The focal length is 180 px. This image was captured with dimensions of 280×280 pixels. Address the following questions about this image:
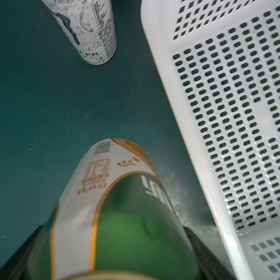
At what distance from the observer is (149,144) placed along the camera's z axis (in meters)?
0.265

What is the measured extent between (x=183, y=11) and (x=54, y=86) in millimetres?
192

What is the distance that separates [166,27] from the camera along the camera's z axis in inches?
7.66

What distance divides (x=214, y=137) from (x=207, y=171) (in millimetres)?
112

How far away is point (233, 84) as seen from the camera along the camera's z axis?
0.263 m

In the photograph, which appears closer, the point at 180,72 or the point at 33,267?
the point at 33,267

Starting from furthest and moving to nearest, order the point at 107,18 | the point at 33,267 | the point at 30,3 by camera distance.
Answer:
the point at 30,3
the point at 107,18
the point at 33,267

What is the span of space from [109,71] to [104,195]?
0.731 ft

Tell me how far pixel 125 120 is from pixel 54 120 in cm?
10.9

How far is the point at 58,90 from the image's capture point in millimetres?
251

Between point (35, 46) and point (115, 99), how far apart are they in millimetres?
143

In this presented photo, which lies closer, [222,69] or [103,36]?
[103,36]

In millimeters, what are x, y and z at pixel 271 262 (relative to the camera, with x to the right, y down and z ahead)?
(160, 142, 250)

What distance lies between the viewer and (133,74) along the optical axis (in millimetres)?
256

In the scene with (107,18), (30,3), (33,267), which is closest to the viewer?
(33,267)

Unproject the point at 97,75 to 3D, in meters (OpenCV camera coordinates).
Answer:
(-0.065, -0.090, 0.253)

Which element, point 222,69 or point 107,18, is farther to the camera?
point 222,69

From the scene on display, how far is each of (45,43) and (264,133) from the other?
336mm

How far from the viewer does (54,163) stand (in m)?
0.260

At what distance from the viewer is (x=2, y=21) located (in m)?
0.237

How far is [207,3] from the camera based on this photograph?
204 mm

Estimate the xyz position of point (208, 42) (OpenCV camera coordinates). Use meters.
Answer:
(0.092, -0.128, 0.261)

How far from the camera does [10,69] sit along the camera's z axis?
0.244m
